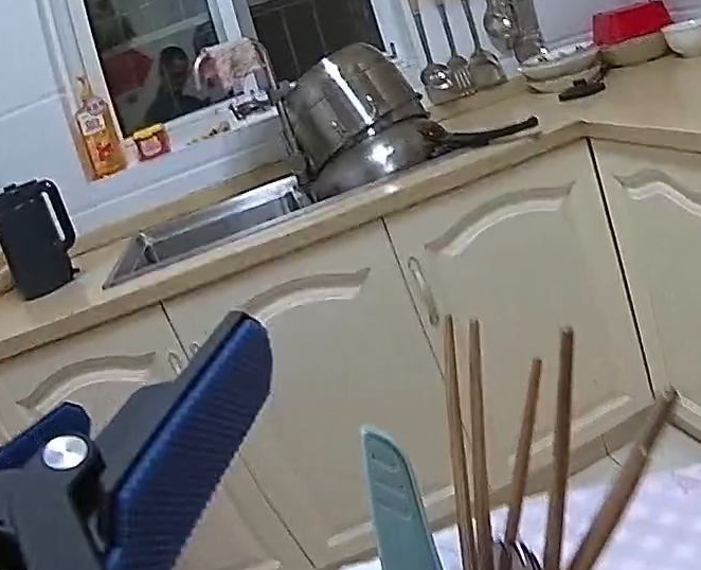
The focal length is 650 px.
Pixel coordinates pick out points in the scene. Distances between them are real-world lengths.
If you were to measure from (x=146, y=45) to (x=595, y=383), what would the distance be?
1.390 metres

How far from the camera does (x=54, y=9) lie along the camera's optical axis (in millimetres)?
1524

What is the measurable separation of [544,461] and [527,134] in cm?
70.8

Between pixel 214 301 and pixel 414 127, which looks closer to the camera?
pixel 214 301

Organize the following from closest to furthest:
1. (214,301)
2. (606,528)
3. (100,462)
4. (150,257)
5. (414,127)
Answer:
(100,462) < (606,528) < (214,301) < (414,127) < (150,257)

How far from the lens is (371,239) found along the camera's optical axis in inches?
45.92

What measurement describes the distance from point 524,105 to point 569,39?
41.9cm

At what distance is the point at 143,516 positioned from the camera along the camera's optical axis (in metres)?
0.082

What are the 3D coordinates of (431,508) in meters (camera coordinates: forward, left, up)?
(1.359, -0.147, -0.486)

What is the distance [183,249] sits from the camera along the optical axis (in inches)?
56.74

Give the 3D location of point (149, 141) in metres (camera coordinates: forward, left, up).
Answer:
(1.643, 0.539, 0.342)

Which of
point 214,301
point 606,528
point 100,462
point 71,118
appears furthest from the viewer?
point 71,118

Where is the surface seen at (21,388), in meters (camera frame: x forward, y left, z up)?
(1.133, 0.636, -0.227)

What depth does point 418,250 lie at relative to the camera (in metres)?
1.187

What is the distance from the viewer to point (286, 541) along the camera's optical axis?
1.321 meters

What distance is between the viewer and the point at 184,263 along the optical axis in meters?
1.169

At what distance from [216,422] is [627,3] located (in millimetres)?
1968

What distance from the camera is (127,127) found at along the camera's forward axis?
65.62 inches

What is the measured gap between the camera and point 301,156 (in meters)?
1.471

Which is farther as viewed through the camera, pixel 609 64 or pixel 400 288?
pixel 609 64

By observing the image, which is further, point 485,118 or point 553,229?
point 485,118

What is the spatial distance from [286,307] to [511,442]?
1.838 feet

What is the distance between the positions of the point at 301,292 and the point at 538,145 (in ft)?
1.692
